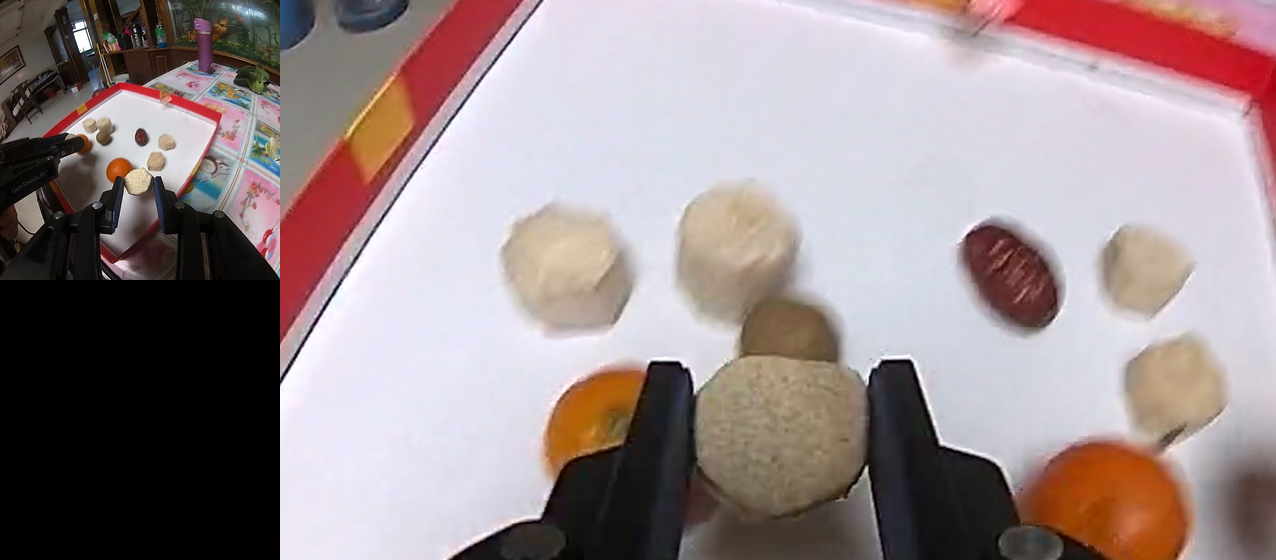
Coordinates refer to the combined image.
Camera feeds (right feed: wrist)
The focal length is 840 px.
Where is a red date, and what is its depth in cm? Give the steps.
Position in the image: (1009, 271)
Edge pixels: (968, 232), (1055, 319)
Size in pixels = √((1055 - 968)² + (319 - 232)²) = 123 px
Real size ≈ 2.9 cm
Distance = focal length · real size / size in pixels = 840 · 2.9 / 123 = 19.8 cm
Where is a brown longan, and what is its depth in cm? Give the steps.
Position in the image: (786, 327)
Edge pixels: (743, 324), (837, 329)
Size in pixels = √((837 - 743)² + (329 - 324)²) = 94 px
Real size ≈ 1.9 cm
Distance = focal length · real size / size in pixels = 840 · 1.9 / 94 = 17.0 cm
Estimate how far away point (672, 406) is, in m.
0.114
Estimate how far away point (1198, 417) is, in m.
0.165
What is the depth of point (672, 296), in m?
0.191
